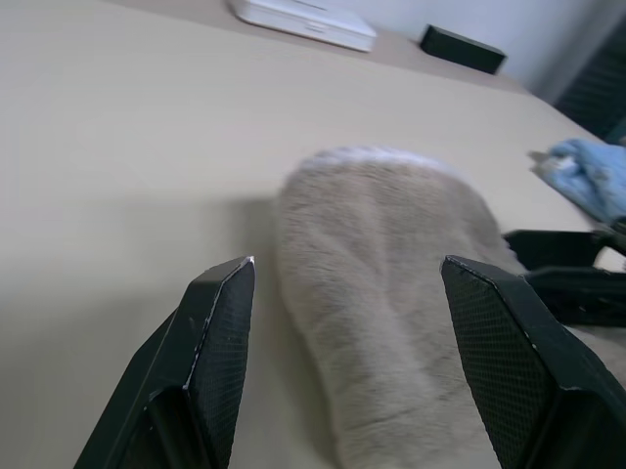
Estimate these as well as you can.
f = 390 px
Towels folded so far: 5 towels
what depth is the point at (286, 426) at
I need it in inches. Return JSON. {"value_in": 4.9}
Find the depth of the towel at (391, 294). I need it in inches. Return JSON. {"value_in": 5.7}
closer to camera: the point at (513, 393) or the point at (351, 187)? Return JSON. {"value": "point at (513, 393)"}
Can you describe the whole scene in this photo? A fuzzy grayish-beige cloth lies on a pale tabletop between two dark gripper fingers. Behind it are a white flat box-like object and a small dark block-shaped object, with a bunched blue cloth off to the right. Another dark mechanical part reaches in from the right side.
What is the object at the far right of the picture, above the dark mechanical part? A bunched blue cloth
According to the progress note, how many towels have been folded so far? So far, 5 towels have been folded.
